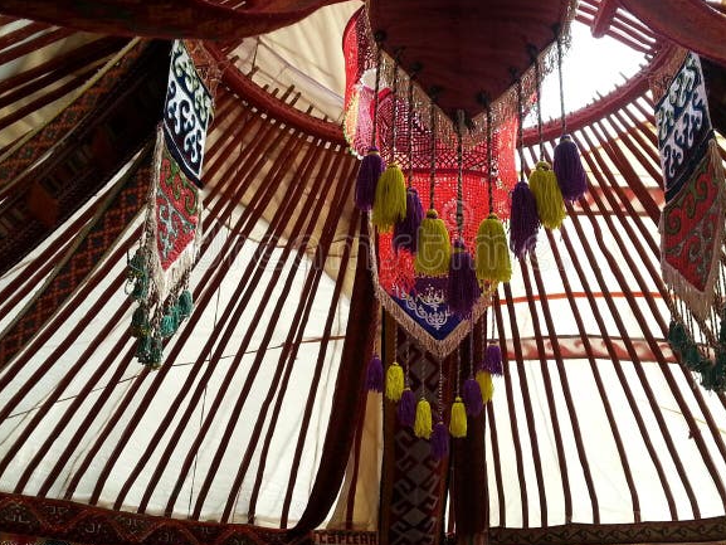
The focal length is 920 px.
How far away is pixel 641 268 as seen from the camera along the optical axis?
17.9ft

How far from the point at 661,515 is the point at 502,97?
3.86 metres

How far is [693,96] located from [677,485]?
318 cm

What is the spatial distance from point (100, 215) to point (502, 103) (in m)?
1.68

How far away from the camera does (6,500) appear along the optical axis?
5423 mm

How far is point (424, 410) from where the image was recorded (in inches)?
169

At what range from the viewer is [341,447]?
208 inches

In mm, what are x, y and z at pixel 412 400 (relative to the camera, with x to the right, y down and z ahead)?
(228, 593, 4295)

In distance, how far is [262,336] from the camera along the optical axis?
5.68 metres

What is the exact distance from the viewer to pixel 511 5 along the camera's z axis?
2.78 m

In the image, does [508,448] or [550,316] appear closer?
[550,316]

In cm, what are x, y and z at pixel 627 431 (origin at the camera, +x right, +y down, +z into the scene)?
(171, 102, 598)

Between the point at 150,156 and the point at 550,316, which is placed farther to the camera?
the point at 550,316

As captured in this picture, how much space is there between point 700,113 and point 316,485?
3099mm

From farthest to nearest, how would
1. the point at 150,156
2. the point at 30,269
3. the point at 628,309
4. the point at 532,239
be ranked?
1. the point at 628,309
2. the point at 30,269
3. the point at 150,156
4. the point at 532,239

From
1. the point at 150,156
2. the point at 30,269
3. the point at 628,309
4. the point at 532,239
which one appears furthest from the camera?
the point at 628,309

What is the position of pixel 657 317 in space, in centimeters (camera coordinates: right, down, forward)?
(159, 24, 497)

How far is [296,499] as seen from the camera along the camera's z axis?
6296 mm

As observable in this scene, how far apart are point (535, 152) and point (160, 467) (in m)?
2.90

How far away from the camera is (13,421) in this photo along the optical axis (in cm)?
541

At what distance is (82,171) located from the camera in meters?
3.57

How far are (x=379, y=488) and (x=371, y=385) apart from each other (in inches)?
60.0

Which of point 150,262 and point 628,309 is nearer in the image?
point 150,262
